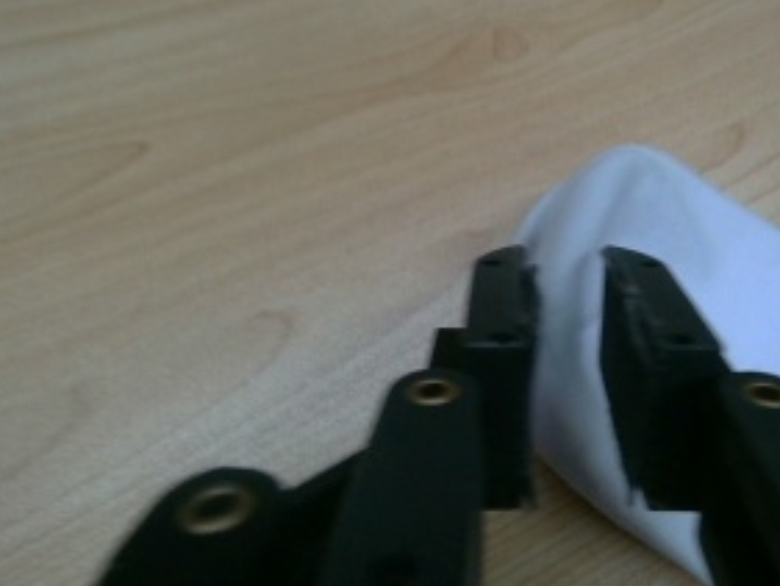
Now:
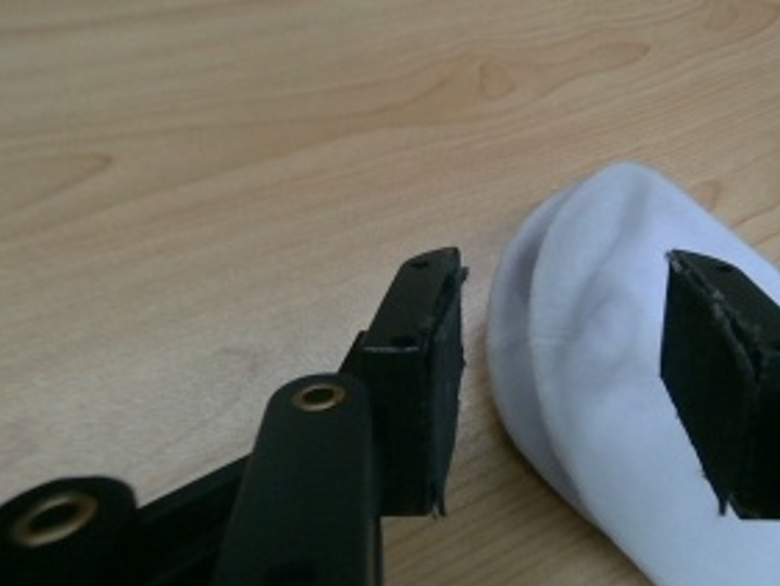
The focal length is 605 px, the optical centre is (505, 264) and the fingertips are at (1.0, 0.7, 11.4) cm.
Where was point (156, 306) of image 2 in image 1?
[196, 277]
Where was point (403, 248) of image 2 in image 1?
[427, 209]
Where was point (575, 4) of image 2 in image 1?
out of view
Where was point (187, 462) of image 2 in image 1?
[230, 419]
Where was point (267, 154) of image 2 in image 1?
[292, 130]
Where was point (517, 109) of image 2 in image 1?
[533, 68]
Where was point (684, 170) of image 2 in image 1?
[704, 116]
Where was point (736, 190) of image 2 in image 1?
[762, 130]
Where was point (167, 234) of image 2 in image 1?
[202, 210]
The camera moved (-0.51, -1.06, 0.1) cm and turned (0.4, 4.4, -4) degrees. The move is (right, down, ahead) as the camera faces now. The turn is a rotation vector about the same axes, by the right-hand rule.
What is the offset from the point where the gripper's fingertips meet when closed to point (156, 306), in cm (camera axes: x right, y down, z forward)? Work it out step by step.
Match in image 1: (196, 277)
Lens distortion: small
Corrected for the turn = (196, 277) rotated by (-0.4, -4.4, 4) degrees = (135, 258)
Parallax in y = 258 - 306 = -48 px
Pixels from centre = 258 - 264 = -6 px
Depth = (focal length × move down - pixels from centre × move ahead) / parallax = (605 × (-1.06) - (-6) × 0.1) / (-48) = (-641.3 - (-0.6)) / (-48) = -640.7 / (-48) = 13.3 cm
Right of the camera = (x - centre x) × depth / focal length = (156 - 505) × 13.3 / 605 = -7.7 cm
Down from the camera = (y - centre y) × depth / focal length = (306 - 264) × 13.3 / 605 = 0.9 cm
Offset = (right, down, depth) - fingertips = (-7.7, 0.9, 13.3) - (1.0, 0.7, 11.4) = (-8.7, 0.2, 1.9) cm
Would closing now pinch that exact spot? no
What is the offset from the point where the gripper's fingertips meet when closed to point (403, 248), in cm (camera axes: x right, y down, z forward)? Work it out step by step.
Match in image 1: (427, 209)
Lens distortion: small
Corrected for the turn = (427, 209) rotated by (-0.4, -4.4, 4) degrees = (383, 206)
Parallax in y = 206 - 248 = -42 px
Pixels from centre = 206 - 264 = -58 px
Depth = (focal length × move down - pixels from centre × move ahead) / parallax = (605 × (-1.06) - (-58) × 0.1) / (-42) = (-641.3 - (-5.8)) / (-42) = -635.5 / (-42) = 15.1 cm
Right of the camera = (x - centre x) × depth / focal length = (403 - 505) × 15.1 / 605 = -2.5 cm
Down from the camera = (y - centre y) × depth / focal length = (248 - 264) × 15.1 / 605 = -0.4 cm
Offset = (right, down, depth) - fingertips = (-2.5, -0.4, 15.1) - (1.0, 0.7, 11.4) = (-3.5, -1.1, 3.7) cm
Would closing now pinch that exact spot? no
